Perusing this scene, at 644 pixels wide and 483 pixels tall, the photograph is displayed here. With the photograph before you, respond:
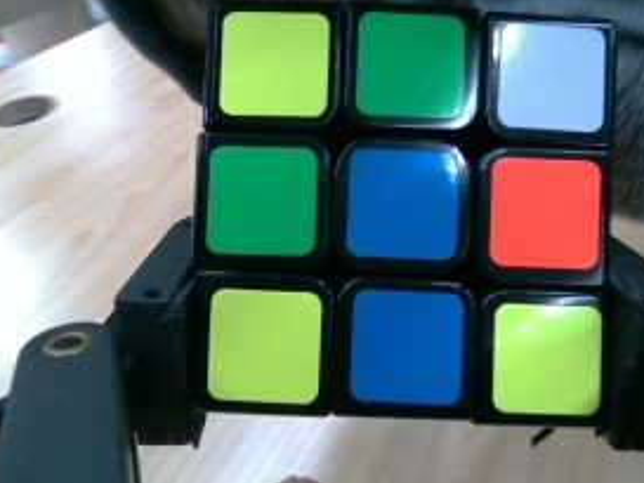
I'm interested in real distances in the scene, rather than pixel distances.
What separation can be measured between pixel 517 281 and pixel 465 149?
2.3 centimetres

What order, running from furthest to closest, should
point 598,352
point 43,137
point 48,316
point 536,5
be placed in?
1. point 43,137
2. point 48,316
3. point 536,5
4. point 598,352

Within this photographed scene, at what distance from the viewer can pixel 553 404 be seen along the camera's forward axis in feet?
0.254

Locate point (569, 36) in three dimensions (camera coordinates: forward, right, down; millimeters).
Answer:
(78, 38, -32)

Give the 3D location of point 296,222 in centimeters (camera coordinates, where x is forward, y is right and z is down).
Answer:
(8.0, -0.4, -0.3)

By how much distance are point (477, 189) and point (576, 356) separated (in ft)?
0.097

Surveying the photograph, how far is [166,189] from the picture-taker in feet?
1.030

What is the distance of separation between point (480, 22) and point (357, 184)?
3.2 centimetres

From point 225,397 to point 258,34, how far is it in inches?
2.24

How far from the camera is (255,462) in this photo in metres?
0.187

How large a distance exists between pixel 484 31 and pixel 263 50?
0.035 meters

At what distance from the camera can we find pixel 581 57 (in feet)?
0.257

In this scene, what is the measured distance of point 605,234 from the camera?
3.07 inches

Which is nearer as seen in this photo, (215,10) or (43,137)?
(215,10)

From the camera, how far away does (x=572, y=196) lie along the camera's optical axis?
0.255 feet

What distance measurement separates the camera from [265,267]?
81 mm

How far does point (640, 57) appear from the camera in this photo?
0.354ft

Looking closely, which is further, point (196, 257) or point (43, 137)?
point (43, 137)

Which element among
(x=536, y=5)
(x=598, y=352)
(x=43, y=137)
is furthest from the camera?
(x=43, y=137)

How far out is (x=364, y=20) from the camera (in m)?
0.079

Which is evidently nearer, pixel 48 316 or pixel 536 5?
pixel 536 5

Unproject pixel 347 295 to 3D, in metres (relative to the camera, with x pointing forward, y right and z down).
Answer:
(0.079, 0.004, 0.008)

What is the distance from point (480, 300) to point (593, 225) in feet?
0.068
